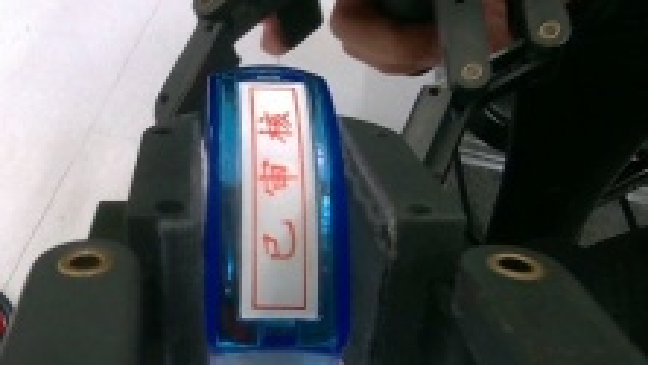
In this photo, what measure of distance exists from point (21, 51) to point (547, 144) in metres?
0.342

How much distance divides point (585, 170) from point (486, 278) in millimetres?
401

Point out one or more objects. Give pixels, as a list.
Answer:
- clear blue plastic stamp (275,243)

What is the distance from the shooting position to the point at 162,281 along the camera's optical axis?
3.19 inches

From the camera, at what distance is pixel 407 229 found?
0.276 ft

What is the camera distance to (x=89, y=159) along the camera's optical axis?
0.321 metres

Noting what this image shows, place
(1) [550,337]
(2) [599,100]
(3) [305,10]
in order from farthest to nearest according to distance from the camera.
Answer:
1. (2) [599,100]
2. (3) [305,10]
3. (1) [550,337]

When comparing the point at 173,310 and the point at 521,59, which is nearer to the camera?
the point at 173,310

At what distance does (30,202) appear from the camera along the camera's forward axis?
290mm

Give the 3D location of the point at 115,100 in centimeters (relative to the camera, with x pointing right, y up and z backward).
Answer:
(-12.2, 4.8, -35.9)

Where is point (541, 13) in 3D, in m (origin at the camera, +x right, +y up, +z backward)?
(0.059, 0.047, -0.193)

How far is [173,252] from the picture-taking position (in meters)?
0.080

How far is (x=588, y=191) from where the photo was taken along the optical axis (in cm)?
46.5

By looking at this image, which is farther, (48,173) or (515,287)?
(48,173)

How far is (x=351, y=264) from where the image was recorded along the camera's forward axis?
96 millimetres

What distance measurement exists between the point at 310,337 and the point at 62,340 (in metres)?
0.039

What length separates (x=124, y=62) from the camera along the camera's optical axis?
0.386 m
